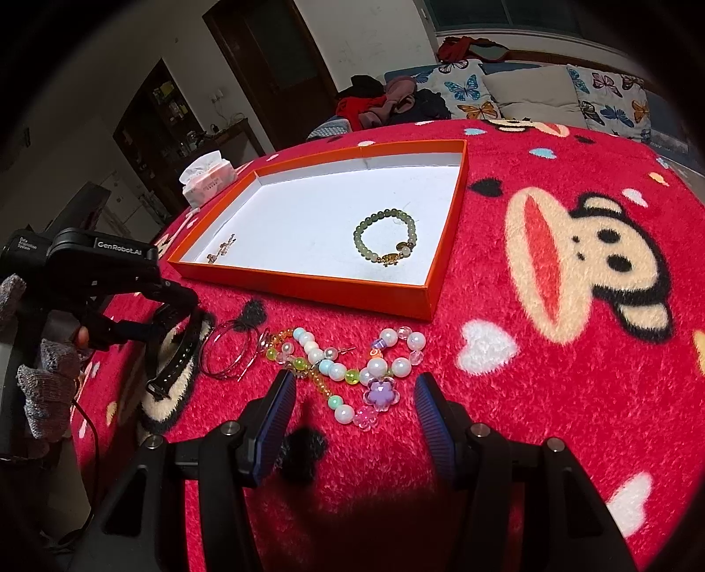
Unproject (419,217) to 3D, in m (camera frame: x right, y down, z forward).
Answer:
(0.051, -0.068, 0.199)

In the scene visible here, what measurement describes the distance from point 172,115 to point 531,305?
389.2 centimetres

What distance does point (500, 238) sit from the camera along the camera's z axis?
163mm

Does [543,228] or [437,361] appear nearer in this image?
[437,361]

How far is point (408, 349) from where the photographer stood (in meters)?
0.138

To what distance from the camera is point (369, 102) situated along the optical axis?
45.78 inches

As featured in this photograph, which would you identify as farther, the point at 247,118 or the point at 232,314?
the point at 247,118

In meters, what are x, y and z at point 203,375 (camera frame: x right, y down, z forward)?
(-0.109, 0.052, 0.171)

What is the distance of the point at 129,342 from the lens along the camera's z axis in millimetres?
252

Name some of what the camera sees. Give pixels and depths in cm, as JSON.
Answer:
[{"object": "tissue pack", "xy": [207, 178], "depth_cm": 45.4}]

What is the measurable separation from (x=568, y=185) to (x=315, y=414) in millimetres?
266

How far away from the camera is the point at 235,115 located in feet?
6.554

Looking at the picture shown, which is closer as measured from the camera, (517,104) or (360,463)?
(360,463)

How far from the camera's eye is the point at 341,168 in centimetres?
29.4

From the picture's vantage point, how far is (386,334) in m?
0.141

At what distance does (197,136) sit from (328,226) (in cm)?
276.8

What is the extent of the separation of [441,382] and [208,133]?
2.918 m

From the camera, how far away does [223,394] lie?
15.6 centimetres
